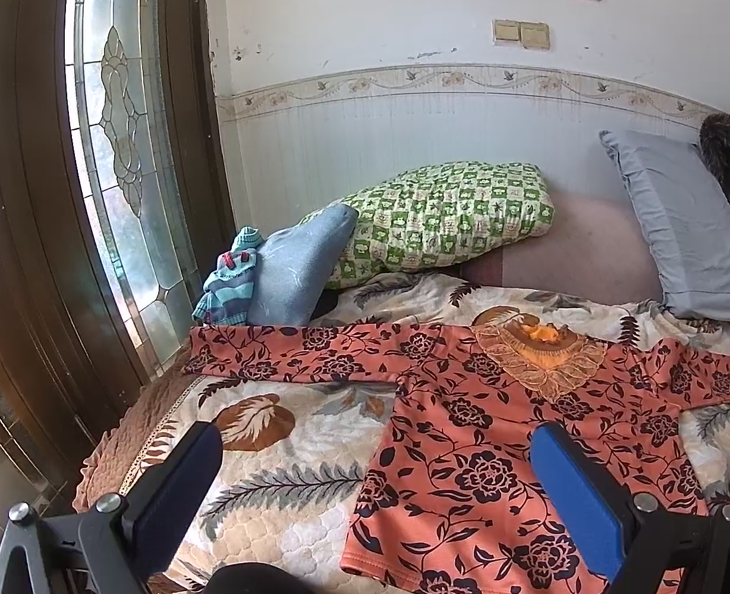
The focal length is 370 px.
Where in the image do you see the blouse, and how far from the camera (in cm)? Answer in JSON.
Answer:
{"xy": [494, 446], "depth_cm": 42.4}

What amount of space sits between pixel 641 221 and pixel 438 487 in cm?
84.0

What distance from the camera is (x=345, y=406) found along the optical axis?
1.788 feet

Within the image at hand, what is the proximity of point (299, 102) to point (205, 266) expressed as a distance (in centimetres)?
67.0

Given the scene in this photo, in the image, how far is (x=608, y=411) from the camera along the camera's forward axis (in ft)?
1.530

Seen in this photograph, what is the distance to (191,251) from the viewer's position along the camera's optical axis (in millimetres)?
1150

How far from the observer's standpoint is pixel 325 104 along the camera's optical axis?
1.114 meters

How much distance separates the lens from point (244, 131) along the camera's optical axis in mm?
1241

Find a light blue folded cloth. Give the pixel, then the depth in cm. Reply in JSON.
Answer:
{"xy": [298, 274], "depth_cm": 75.2}

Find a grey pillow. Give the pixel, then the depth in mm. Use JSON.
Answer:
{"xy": [679, 220], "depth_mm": 634}

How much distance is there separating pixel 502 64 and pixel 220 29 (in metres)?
1.000

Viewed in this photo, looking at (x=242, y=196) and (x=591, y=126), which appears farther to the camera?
(x=242, y=196)

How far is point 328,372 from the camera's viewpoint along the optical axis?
0.607m

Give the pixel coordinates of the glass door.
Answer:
[120,119]

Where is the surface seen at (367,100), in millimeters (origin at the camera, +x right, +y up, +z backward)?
(3, 642, -1071)

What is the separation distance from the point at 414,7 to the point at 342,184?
67.6cm

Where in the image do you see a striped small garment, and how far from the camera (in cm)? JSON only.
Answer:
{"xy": [230, 285], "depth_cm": 73.1}

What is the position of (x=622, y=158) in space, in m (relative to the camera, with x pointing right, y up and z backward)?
(0.714, 0.405, -0.786)

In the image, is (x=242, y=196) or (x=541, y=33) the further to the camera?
(x=242, y=196)

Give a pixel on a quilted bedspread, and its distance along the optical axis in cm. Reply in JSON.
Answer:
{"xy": [280, 464], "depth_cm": 44.3}

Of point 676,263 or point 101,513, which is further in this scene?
point 676,263

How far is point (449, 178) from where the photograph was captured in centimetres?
90.7

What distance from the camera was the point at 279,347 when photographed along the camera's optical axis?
68.8 centimetres
